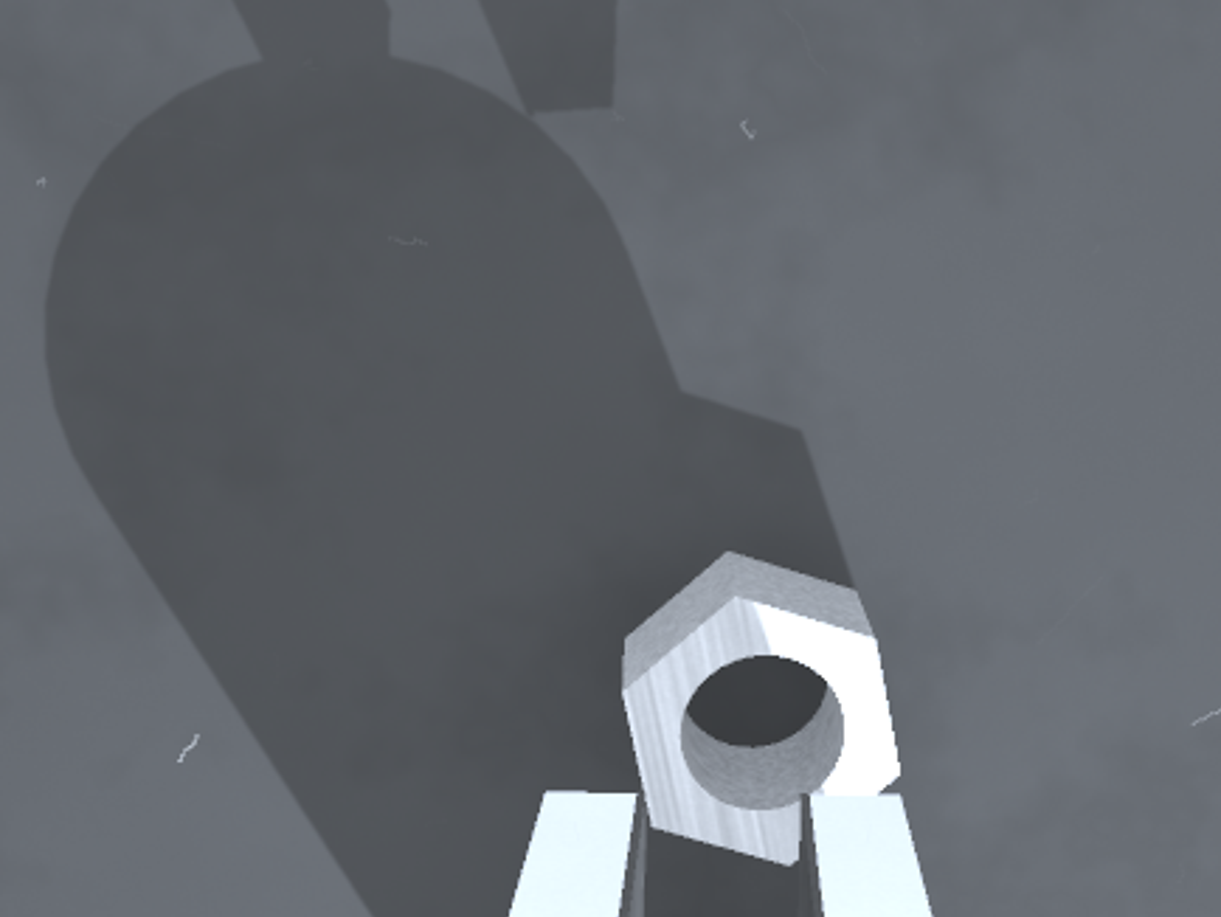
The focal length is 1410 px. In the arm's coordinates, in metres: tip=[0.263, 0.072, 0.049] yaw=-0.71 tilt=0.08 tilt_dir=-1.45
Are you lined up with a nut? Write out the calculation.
Nut: at (775, 774)
Going straight down, the gripper lands at: (702, 643)
Gap right in the picture ≈ 0.011 m
Gap up in the picture ≈ -0.018 m
Picture right, in the arm's axes = (cos(yaw), sin(yaw)) = (cos(-0.71), sin(-0.71)) = (0.758, -0.652)
Picture up, in the arm's axes = (-sin(yaw), cos(yaw)) = (0.652, 0.758)
Move = gap right × picture right + gap up × picture up = 0.011 × (0.758, -0.652) + (-0.018) × (0.652, 0.758) = (-0.003, -0.021) m
New position = tip + move = (0.263, 0.072) + (-0.003, -0.021) = (0.260, 0.051) m
Length of the move = √((-0.003)² + (-0.021)²) = 0.021 m
Lined up (within 0.02 m)? 0.021 ≥ 0.02, so no
